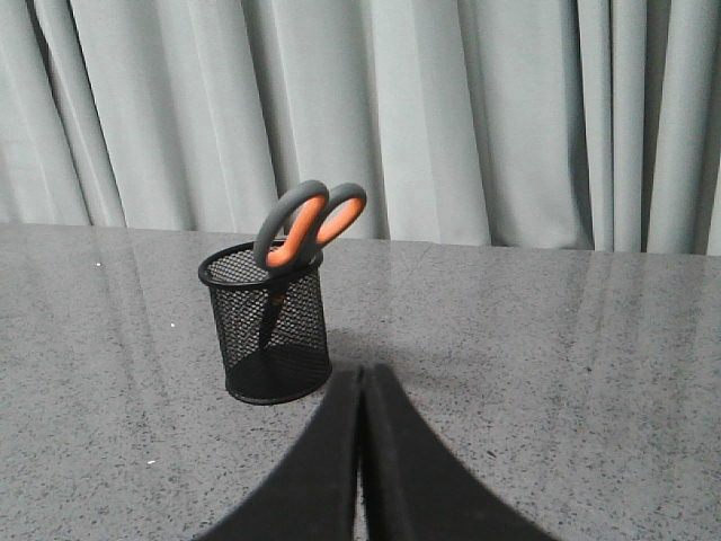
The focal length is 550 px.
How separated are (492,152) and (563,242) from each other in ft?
0.45

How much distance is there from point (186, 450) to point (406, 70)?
0.45 m

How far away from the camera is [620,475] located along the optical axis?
1.015ft

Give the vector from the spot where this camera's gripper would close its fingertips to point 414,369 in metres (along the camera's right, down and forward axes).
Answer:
(0.037, 0.053, 0.307)

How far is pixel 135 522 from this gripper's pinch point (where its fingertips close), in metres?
0.25

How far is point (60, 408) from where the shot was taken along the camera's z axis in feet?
1.36

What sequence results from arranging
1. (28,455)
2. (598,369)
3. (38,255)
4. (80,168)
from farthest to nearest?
(80,168), (38,255), (598,369), (28,455)

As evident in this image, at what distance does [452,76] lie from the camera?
601mm

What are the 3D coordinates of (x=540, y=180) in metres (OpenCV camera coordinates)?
(0.203, -0.090, 0.641)

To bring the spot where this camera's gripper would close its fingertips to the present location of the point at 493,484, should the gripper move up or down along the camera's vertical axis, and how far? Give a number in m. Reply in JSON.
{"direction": "down", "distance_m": 0.094}

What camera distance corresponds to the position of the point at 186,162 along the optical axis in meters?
0.81

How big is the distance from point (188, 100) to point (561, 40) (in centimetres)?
48.4

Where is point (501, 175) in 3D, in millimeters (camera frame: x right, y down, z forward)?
(164, -100, 659)

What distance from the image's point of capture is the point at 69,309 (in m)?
0.58

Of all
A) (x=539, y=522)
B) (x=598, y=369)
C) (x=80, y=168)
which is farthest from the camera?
(x=80, y=168)

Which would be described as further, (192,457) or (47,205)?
(47,205)

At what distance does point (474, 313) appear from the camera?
1.644 ft

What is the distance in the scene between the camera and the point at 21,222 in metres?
0.94

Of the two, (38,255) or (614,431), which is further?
(38,255)

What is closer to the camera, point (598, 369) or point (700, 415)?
point (700, 415)

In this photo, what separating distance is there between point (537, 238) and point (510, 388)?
32.1 centimetres

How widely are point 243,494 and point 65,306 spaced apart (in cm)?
37.7

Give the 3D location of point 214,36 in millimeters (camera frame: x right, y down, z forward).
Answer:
(-182, -269, 672)

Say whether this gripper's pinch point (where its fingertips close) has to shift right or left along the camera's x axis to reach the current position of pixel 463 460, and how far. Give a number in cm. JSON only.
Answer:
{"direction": "right", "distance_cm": 5.8}

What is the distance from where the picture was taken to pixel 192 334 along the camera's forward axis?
0.51 meters

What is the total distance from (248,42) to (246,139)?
0.12 m

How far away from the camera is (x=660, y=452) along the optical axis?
32.3 cm
